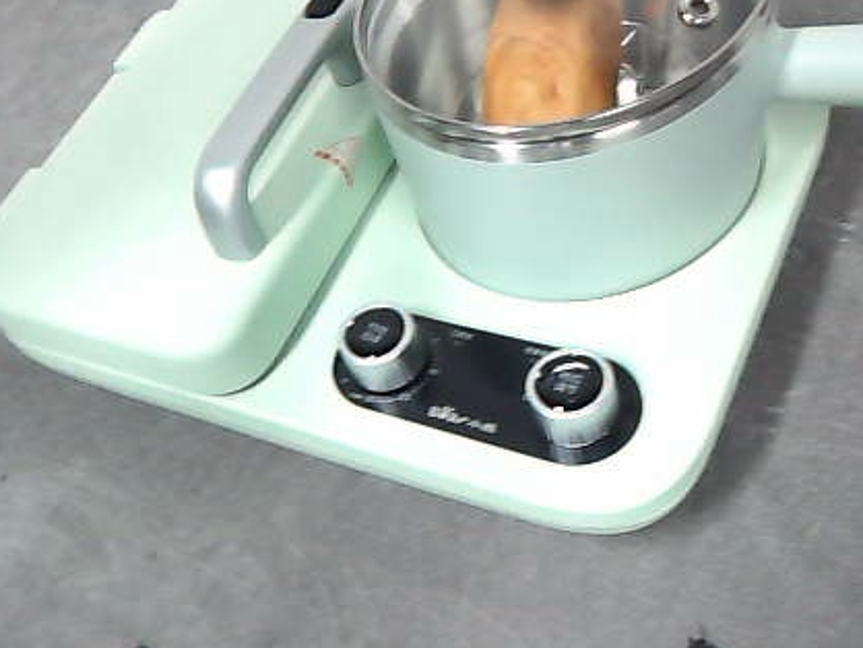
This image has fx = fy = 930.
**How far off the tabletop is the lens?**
It's 365 mm up.

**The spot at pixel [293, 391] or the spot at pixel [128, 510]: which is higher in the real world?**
It's the spot at pixel [293, 391].

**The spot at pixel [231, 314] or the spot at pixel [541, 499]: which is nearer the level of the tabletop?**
The spot at pixel [541, 499] is lower.

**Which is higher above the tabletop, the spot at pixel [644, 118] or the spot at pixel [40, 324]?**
The spot at pixel [644, 118] is higher.

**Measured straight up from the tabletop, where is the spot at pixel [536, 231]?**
It's 97 mm up.

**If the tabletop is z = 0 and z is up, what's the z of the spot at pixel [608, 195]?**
It's 111 mm up.

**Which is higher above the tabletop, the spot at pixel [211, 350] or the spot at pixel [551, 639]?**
The spot at pixel [211, 350] is higher.

